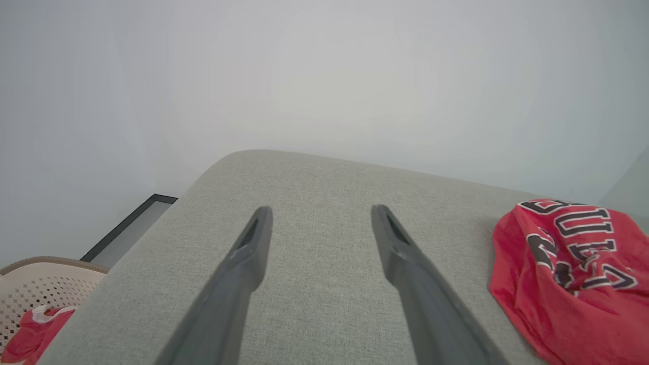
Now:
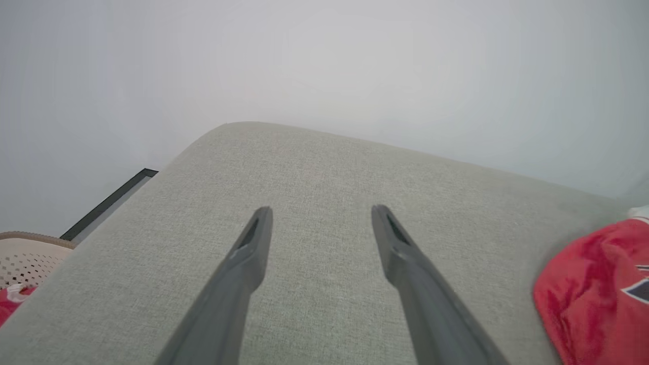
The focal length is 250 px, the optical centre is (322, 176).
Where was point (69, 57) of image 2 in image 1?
[90, 97]
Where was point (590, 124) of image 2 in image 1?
[562, 138]
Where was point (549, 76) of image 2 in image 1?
[519, 98]
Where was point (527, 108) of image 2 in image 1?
[502, 127]
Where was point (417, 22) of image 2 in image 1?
[399, 58]
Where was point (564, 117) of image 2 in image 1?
[537, 133]
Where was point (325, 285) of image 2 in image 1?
[328, 286]
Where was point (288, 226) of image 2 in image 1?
[295, 240]
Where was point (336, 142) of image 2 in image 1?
[333, 166]
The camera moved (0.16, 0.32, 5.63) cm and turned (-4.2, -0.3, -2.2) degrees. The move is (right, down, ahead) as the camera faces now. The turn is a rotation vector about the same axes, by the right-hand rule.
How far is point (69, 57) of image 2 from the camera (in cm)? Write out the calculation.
In image 1: (90, 97)
Lens distortion: too large to triangulate
Depth: about 50.0 cm
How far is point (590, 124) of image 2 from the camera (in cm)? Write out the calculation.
In image 1: (562, 138)
Lens distortion: too large to triangulate
Depth: about 53.4 cm
